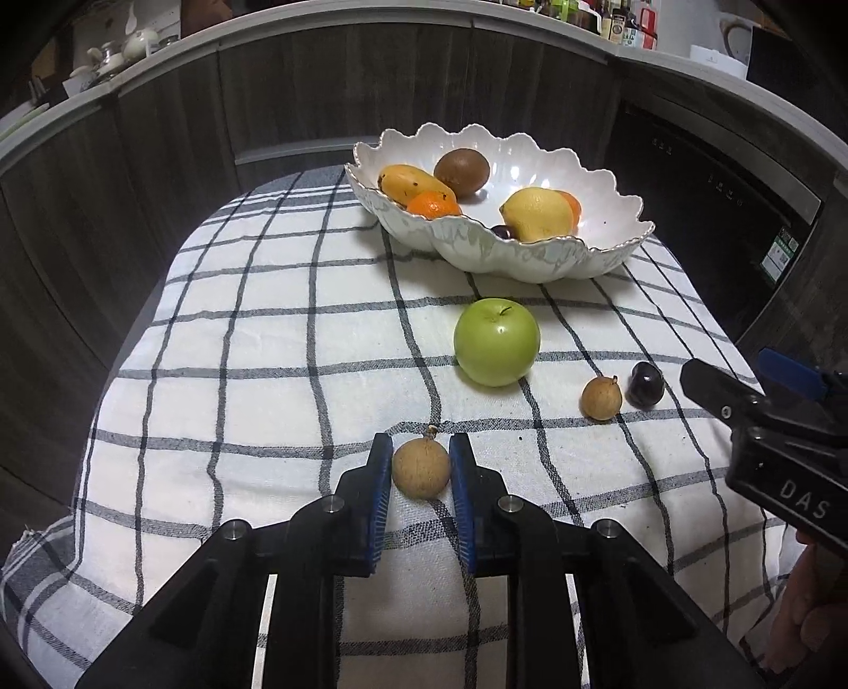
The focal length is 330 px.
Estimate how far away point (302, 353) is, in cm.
19.4
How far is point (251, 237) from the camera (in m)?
0.28
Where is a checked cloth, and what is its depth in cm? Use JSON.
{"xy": [298, 333], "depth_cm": 20.3}
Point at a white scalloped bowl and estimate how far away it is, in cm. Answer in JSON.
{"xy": [610, 230], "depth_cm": 26.9}
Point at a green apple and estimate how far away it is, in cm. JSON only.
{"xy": [496, 333], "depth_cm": 16.0}
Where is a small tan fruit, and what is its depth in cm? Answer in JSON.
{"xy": [419, 462], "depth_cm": 11.3}
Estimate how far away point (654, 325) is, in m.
0.23
